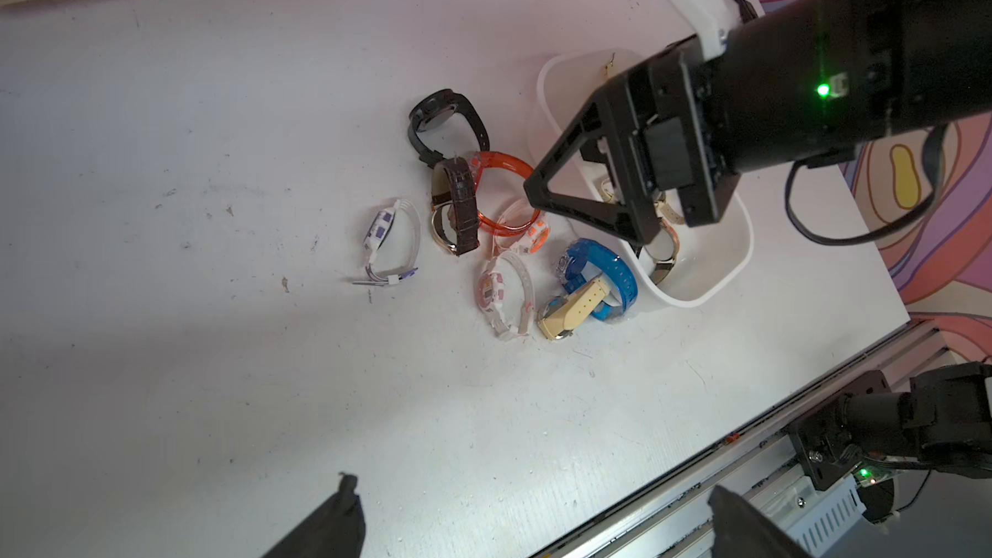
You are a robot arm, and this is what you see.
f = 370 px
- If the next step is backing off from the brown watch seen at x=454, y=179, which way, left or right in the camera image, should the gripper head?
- right
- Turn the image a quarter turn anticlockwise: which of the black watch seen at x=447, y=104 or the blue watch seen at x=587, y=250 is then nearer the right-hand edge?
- the blue watch
